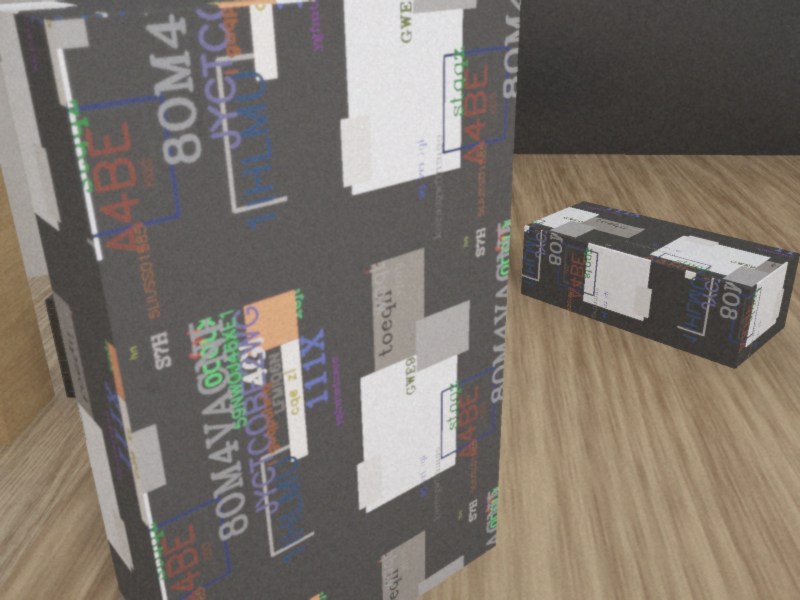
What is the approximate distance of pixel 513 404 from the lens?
0.550 m

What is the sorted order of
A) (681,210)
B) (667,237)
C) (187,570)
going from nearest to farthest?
1. (187,570)
2. (667,237)
3. (681,210)

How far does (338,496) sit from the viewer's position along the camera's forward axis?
330mm

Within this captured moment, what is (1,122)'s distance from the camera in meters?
2.640

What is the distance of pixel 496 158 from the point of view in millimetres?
327

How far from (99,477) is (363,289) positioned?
12.9cm

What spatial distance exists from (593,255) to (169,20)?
0.480 m

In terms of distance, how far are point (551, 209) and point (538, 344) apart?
33.8cm

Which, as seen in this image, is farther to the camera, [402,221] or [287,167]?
[402,221]

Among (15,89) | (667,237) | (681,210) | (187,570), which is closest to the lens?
(15,89)

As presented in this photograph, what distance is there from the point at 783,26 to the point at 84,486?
1.026 metres

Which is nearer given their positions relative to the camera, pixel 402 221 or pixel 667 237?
pixel 402 221

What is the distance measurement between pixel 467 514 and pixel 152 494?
17.8 centimetres

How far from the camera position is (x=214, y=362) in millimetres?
269

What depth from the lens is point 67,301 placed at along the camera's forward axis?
0.272 metres

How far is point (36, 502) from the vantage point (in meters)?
1.729

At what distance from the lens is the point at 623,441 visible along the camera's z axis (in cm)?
50.8

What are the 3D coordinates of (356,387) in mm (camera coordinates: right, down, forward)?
(-17, 35, 317)

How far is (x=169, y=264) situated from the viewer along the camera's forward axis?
0.808 ft

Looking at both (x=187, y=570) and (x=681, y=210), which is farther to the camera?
(x=681, y=210)

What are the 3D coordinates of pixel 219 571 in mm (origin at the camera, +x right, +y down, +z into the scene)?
(-69, 103, 301)

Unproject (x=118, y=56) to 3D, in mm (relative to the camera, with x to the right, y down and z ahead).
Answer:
(-77, -67, 216)

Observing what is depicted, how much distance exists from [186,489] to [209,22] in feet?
0.513
